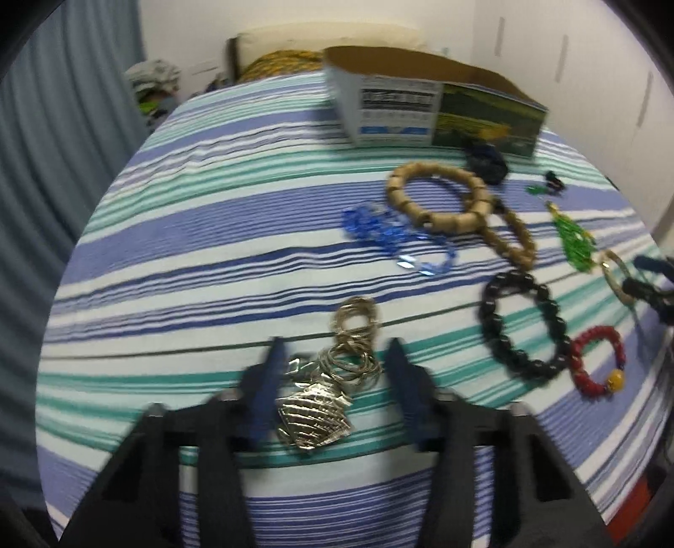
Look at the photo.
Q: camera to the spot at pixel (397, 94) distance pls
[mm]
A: Approximately 193 mm
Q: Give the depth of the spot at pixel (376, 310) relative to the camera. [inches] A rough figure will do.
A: Approximately 5 in
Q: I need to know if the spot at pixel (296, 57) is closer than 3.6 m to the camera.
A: Yep
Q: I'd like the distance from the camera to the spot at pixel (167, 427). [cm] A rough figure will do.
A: Approximately 6 cm
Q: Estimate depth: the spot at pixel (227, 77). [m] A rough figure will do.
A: Approximately 1.60 m
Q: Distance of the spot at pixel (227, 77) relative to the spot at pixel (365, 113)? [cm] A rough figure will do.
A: Approximately 232 cm
